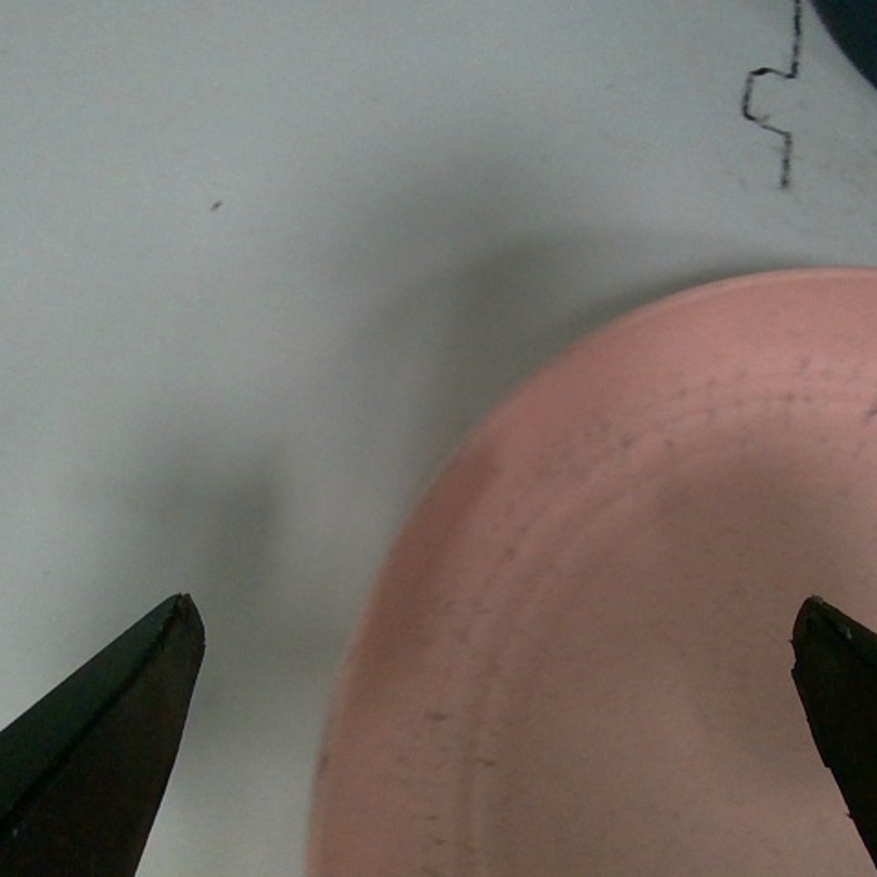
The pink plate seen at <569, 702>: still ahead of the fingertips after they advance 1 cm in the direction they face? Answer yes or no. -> Yes.
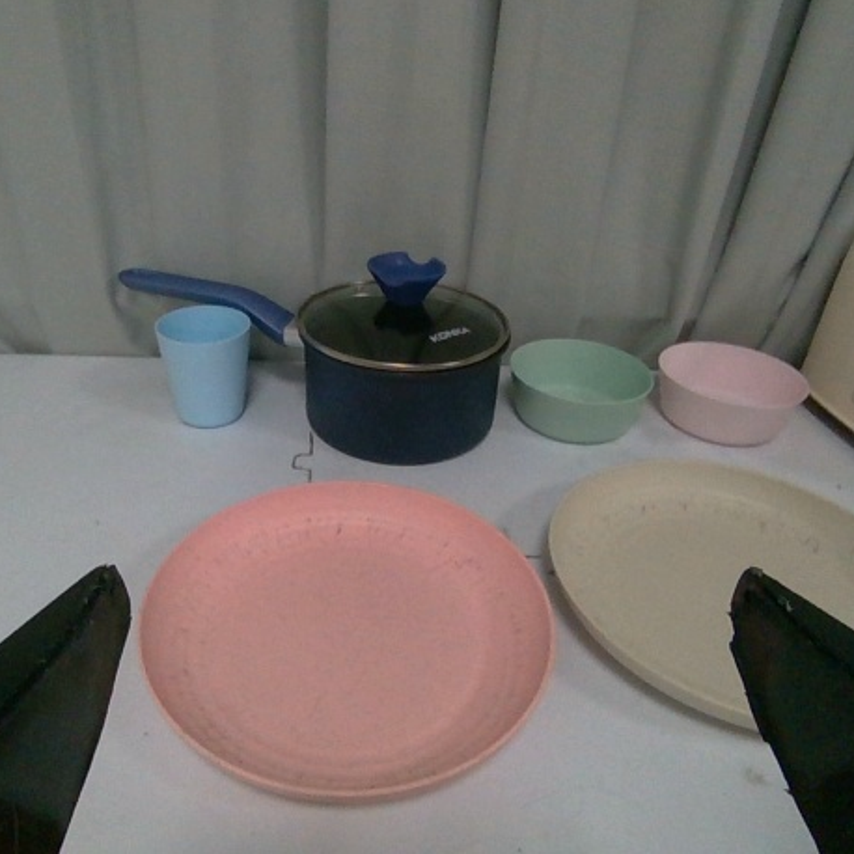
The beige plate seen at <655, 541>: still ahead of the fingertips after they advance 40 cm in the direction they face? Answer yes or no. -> No.
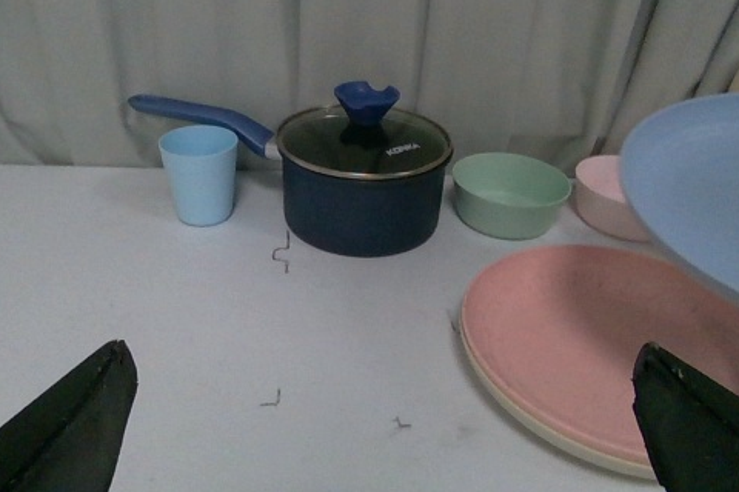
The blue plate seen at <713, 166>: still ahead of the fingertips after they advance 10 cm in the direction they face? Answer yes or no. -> Yes.
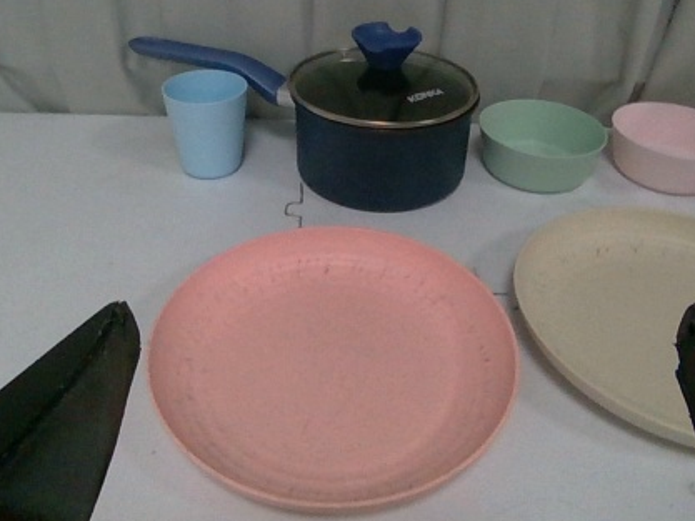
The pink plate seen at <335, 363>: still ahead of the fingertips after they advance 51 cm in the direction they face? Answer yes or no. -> No.
